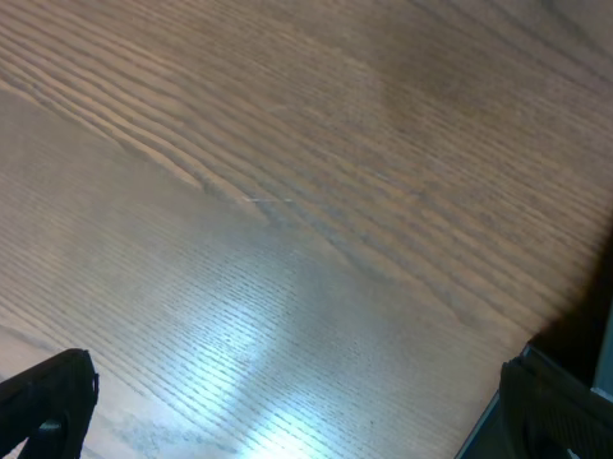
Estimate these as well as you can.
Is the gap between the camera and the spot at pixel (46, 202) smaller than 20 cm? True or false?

false

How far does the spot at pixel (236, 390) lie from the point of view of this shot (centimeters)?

I'd estimate 33.9 cm.

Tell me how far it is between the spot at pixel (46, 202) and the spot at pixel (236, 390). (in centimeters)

~22.6 cm

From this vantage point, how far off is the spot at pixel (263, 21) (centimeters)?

Estimated at 31.9 cm.

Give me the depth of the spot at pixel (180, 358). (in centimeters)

About 34.2 cm.

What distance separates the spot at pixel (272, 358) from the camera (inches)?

Looks like 13.2 in.

